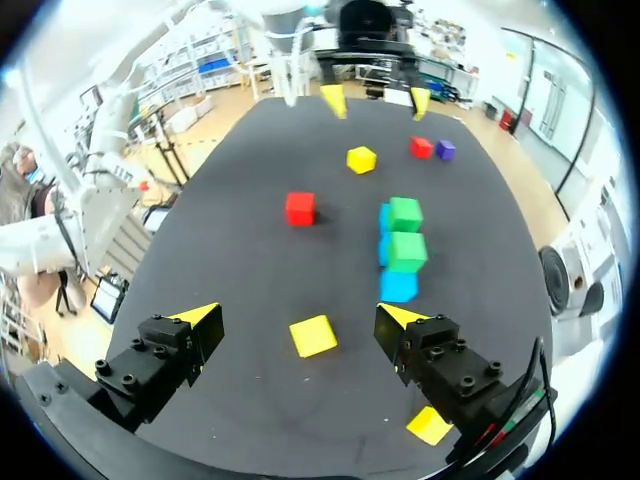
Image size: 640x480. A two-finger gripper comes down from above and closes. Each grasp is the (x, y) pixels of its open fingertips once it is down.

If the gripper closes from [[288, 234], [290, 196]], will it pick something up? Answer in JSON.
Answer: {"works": true}

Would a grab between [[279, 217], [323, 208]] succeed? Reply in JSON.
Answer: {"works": true}

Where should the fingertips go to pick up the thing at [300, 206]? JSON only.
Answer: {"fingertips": [[281, 213], [322, 214]]}

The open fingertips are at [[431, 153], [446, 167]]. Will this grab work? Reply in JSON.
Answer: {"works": false, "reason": "slips"}

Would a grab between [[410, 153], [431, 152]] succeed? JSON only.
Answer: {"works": true}

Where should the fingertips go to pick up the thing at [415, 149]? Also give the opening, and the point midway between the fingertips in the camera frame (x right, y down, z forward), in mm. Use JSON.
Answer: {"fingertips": [[405, 145], [434, 157]], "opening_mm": 65, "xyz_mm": [227, -163, 355]}

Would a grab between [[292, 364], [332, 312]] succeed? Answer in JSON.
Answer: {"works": true}

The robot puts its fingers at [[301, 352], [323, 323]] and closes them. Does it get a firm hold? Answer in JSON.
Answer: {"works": false, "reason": "too_narrow"}

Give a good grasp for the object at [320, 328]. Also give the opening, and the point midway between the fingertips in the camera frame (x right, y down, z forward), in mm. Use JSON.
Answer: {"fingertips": [[286, 347], [341, 328]], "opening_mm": 55, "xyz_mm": [8, 101, 182]}

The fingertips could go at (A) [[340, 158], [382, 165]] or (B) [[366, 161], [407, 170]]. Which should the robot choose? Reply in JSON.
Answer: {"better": "A", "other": "finger_hits_object"}

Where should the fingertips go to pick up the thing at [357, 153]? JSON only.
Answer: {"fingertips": [[342, 160], [379, 166]]}

